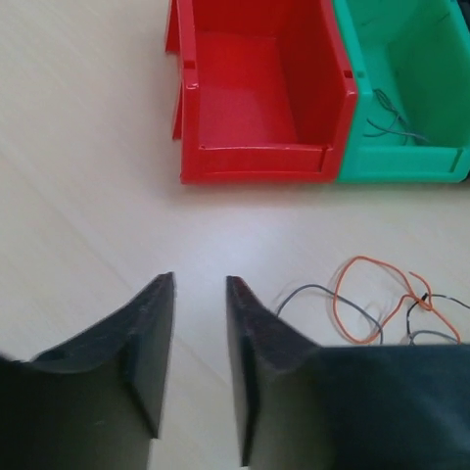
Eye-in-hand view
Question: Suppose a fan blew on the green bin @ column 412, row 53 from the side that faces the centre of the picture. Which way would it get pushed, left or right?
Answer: Right

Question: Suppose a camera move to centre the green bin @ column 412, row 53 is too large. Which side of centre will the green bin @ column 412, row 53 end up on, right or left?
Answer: Left

